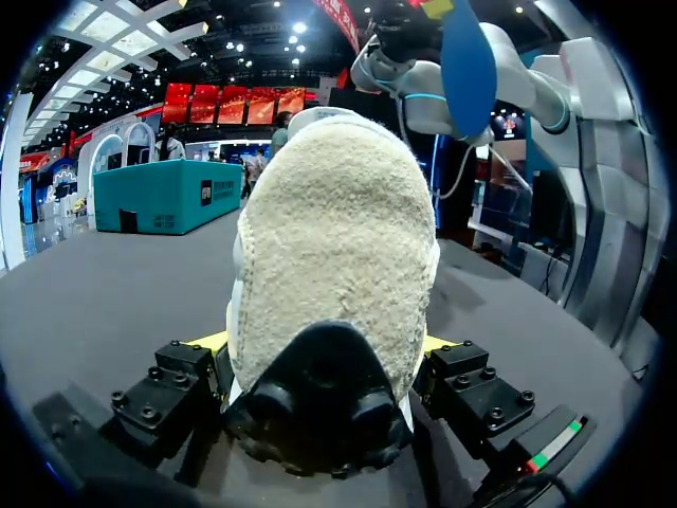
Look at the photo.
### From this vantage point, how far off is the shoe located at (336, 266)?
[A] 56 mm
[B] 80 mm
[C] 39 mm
A

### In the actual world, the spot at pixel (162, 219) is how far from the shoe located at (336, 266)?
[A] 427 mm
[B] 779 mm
A

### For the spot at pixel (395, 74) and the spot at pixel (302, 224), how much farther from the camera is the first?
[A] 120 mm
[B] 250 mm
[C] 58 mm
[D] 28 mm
B

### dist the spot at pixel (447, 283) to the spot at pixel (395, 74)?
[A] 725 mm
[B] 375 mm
B

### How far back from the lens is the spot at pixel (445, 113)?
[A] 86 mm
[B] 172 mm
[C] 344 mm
C

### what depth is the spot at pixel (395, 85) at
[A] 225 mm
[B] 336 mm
B

